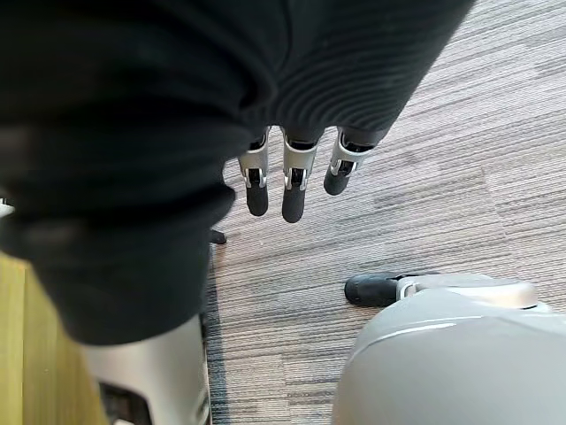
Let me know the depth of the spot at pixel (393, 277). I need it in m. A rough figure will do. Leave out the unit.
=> 0.50
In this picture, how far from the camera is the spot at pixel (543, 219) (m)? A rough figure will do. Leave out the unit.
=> 0.46
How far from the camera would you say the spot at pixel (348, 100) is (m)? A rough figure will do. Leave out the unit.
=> 0.07
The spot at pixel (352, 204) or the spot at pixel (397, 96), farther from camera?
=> spot at pixel (352, 204)
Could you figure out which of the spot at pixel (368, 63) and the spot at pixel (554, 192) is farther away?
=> spot at pixel (554, 192)
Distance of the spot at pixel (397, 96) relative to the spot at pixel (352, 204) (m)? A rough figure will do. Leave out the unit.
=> 0.51
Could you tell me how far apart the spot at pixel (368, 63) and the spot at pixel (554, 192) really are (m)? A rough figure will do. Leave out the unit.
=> 0.61
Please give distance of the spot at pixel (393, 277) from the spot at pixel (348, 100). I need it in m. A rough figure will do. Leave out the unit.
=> 0.50
